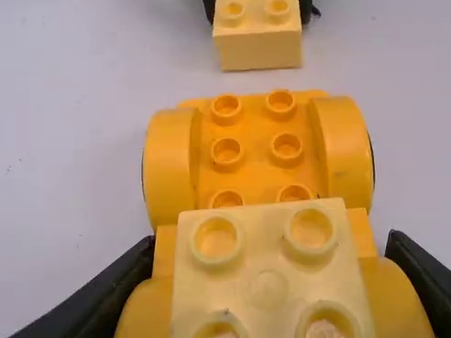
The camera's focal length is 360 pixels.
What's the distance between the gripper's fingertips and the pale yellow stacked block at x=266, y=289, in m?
That's about 0.035 m.

